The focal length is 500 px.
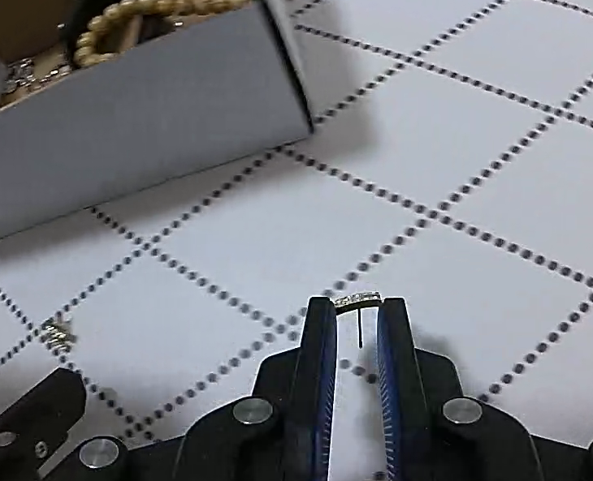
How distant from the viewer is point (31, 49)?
0.245 m

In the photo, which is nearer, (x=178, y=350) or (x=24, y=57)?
(x=178, y=350)

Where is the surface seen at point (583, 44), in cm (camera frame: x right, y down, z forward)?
(11.6, -7.8, 16.7)

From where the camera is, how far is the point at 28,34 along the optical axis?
0.235m

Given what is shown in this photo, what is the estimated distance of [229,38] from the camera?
0.132 meters

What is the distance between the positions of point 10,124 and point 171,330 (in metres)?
0.090

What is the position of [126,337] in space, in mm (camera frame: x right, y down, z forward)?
(-63, 36, 175)

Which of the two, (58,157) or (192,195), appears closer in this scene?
(58,157)

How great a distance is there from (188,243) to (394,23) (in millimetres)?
124

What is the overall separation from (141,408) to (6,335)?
78mm

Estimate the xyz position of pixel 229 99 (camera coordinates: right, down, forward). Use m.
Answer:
(-0.022, -0.045, 0.156)

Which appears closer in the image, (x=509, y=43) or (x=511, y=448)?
(x=511, y=448)

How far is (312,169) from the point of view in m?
0.180

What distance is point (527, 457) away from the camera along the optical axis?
0.063 metres

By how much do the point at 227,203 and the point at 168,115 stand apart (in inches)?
1.63

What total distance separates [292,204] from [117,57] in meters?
0.079

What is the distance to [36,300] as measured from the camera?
0.629ft

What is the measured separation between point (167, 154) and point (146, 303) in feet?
0.180

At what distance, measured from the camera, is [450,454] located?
0.071 meters

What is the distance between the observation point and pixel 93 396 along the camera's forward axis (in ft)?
0.559

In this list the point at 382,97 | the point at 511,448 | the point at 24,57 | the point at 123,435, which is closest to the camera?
the point at 511,448

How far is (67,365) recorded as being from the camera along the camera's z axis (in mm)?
177

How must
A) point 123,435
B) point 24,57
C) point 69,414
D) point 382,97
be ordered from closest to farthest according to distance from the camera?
1. point 69,414
2. point 123,435
3. point 382,97
4. point 24,57
